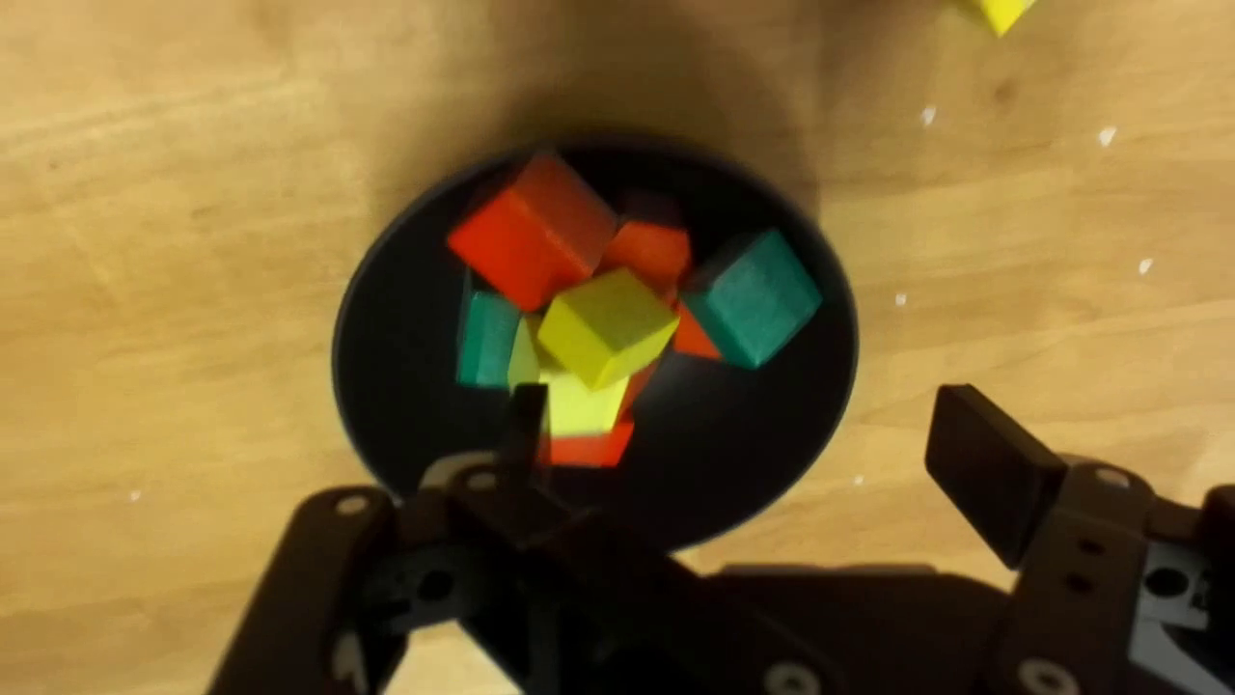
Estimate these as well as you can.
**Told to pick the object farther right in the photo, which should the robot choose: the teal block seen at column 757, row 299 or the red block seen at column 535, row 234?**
the teal block

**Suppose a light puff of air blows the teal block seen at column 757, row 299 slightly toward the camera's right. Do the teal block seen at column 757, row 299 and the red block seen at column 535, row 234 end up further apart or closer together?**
further apart

